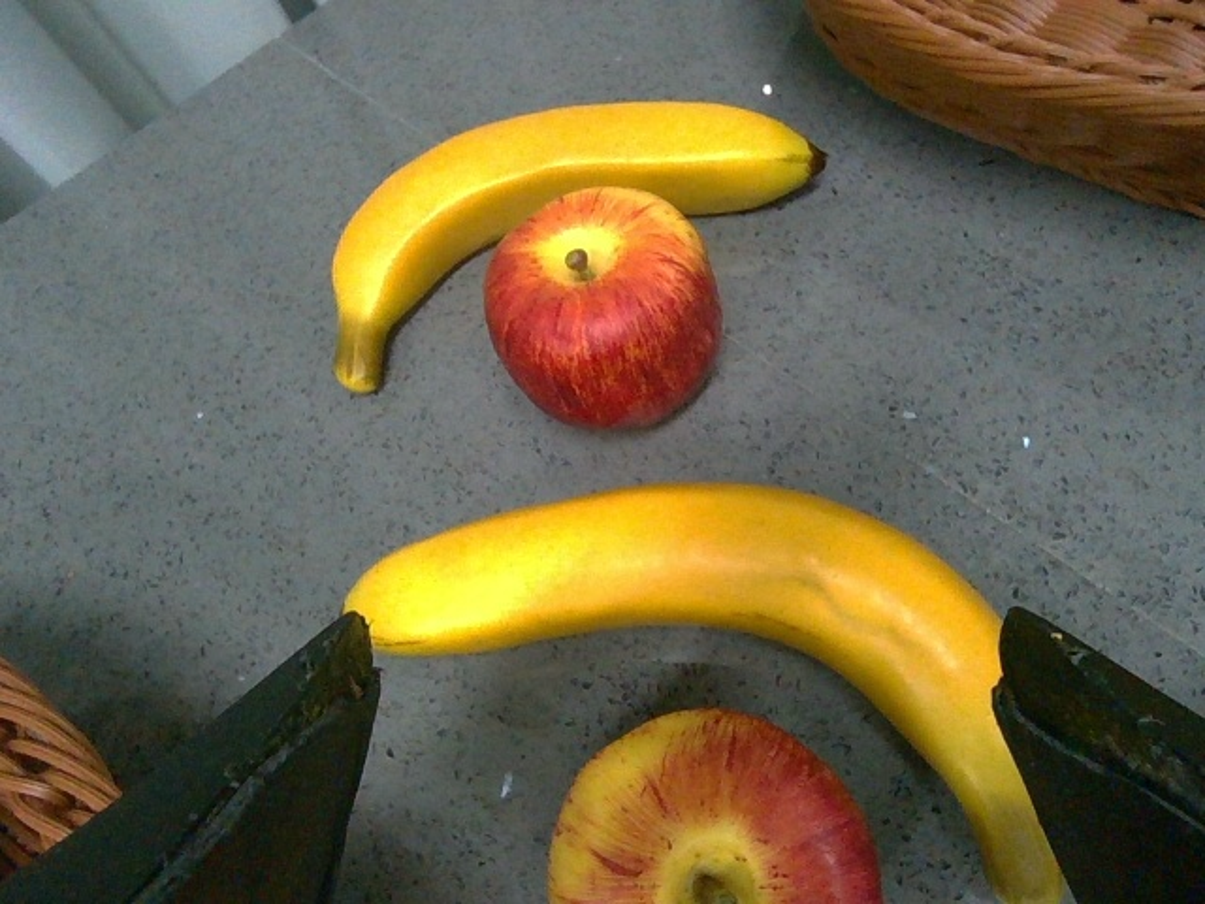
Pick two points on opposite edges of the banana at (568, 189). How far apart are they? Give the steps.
Real size: about 16.1 cm
Edge pixels: (336, 301), (738, 109)
Size in the image = sqrt((738 - 336)^2 + (301 - 109)^2) = 445 px
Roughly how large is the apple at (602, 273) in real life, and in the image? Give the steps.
Real size: about 6.9 cm
Edge pixels: (602, 187), (602, 426)
Size in the image = 426 - 187 = 239 px
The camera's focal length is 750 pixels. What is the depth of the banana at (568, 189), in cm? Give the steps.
Depth = focal length * real size / size in the image = 750 * 16.1 / 445 = 27.1 cm
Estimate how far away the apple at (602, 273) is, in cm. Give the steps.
Depth = focal length * real size / size in the image = 750 * 6.9 / 239 = 21.7 cm
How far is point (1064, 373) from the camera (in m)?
0.235
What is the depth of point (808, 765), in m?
0.145
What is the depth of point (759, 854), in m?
0.139
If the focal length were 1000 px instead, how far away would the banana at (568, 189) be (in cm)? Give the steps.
Depth = focal length * real size / size in the image = 1000 * 16.1 / 445 = 36.2 cm
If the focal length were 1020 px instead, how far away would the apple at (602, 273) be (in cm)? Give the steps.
Depth = focal length * real size / size in the image = 1020 * 6.9 / 239 = 29.4 cm
